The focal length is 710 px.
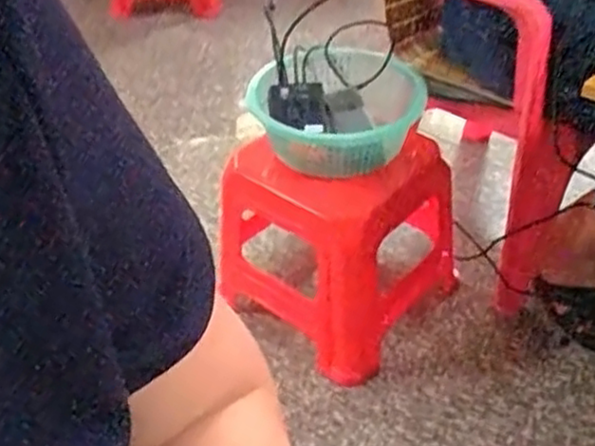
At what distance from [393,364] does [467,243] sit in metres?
0.26

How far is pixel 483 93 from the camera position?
1.05 m

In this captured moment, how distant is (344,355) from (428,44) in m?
0.49

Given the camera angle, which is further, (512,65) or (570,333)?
(570,333)

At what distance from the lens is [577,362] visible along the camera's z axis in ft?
3.48

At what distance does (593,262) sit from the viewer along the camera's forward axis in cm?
109.9

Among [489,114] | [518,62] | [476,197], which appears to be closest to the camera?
[518,62]

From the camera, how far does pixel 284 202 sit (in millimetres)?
965

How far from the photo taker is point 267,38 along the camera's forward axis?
178.9 centimetres

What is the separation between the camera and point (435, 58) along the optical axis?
109.9 cm

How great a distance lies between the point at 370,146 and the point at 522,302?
431mm

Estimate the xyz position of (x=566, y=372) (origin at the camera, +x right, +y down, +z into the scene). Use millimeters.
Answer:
(397, 221, 1045)

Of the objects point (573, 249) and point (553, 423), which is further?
point (573, 249)

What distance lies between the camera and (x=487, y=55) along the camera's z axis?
38.98 inches

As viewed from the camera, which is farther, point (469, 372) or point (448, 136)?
point (448, 136)

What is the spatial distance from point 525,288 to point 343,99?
440 millimetres

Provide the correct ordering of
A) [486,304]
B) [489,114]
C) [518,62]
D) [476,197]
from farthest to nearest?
[476,197]
[486,304]
[489,114]
[518,62]

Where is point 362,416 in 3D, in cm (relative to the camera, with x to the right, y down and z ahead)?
(9.0, 26.8, 99.0)

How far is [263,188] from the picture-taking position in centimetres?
98.1

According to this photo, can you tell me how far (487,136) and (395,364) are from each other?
0.67 m

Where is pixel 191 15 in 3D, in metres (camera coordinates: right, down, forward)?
(-0.314, -0.614, 2.127)

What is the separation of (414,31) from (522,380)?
21.54 inches

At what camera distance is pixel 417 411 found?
993mm
